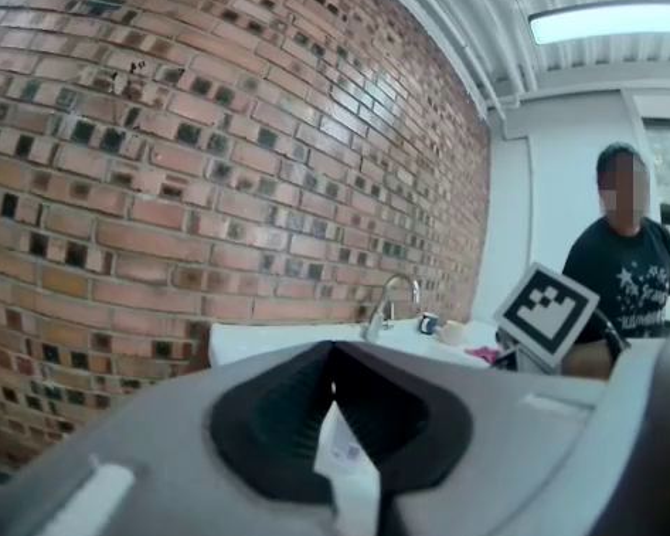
What is the true 3D distance from point x=459, y=213 to point x=274, y=115 in cm? Just the number.
112.7
Compare the depth of point x=380, y=63 and point x=478, y=234. Which is farther?
point x=478, y=234
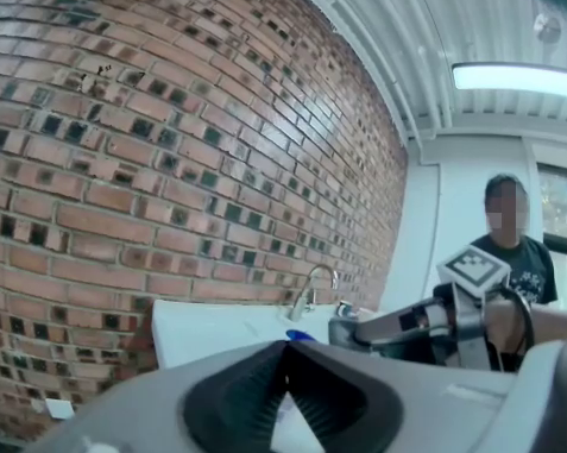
What is the true 3D distance from point x=429, y=194 to point x=227, y=186 in cm? Just the number.
186.1
Compare the depth of point x=227, y=186 and point x=271, y=288. Which is farther?
point x=271, y=288
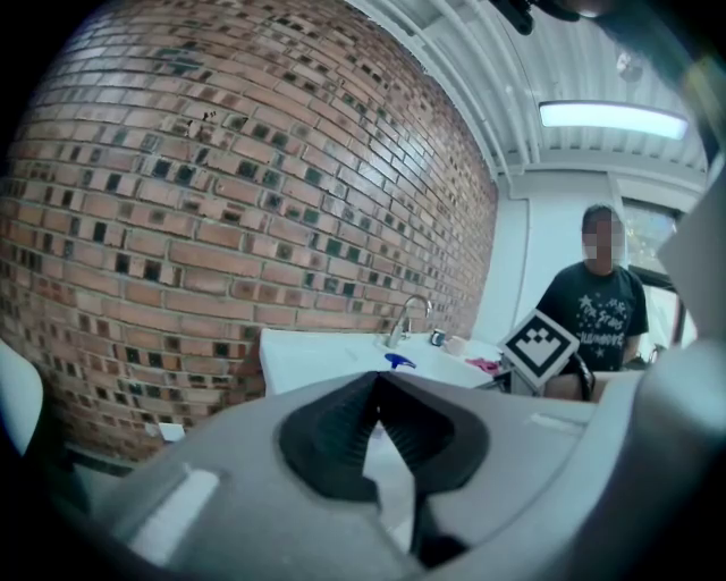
What is the true 3D distance from point x=514, y=364 to point x=457, y=152 in cm? Just the number.
127.1
Compare the depth of point x=310, y=271 and point x=418, y=200. Which is farther?
point x=418, y=200
